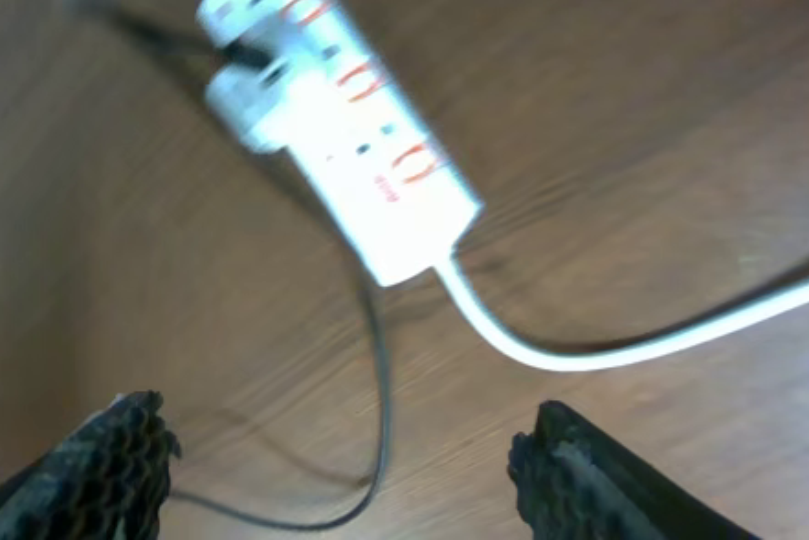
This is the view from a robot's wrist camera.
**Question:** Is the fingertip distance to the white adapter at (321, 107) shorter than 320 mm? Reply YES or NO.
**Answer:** YES

